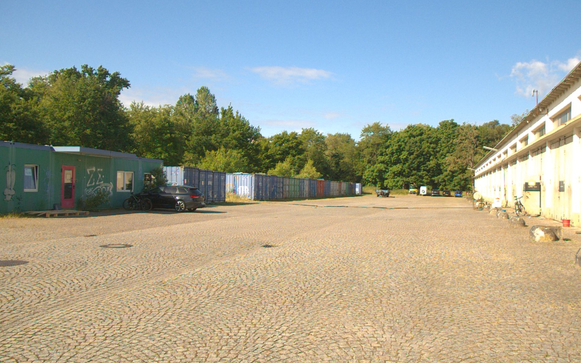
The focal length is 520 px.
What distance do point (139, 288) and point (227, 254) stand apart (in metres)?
4.23

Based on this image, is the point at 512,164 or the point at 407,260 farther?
the point at 512,164

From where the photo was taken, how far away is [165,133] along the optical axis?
241 feet

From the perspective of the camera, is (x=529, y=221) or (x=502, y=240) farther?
(x=529, y=221)

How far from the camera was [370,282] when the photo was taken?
327 inches

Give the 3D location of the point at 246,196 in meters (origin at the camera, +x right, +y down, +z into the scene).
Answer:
(-4.38, 1.43, 51.45)

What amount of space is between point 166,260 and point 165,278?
2.05 m

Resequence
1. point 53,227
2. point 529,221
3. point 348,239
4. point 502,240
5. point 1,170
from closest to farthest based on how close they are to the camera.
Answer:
point 502,240
point 348,239
point 53,227
point 1,170
point 529,221

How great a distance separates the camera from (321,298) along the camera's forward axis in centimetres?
699

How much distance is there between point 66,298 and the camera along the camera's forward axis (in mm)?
7286

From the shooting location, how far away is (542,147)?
28.2 meters

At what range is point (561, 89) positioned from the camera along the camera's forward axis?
21466 millimetres

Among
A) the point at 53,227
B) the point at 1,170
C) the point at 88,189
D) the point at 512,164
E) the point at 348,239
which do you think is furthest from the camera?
the point at 512,164

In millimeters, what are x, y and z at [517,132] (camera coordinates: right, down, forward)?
(16419, -3394, 37098)

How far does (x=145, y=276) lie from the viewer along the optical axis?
30.1 feet

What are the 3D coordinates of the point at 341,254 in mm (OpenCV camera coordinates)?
(1207, 1642, 12181)

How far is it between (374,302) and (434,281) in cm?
192

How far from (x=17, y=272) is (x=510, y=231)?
1583 cm

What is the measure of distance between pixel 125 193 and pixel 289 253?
806 inches

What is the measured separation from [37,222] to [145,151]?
175ft

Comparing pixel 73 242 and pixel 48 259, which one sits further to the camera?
pixel 73 242

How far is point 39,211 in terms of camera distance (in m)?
23.7

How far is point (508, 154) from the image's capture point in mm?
43120
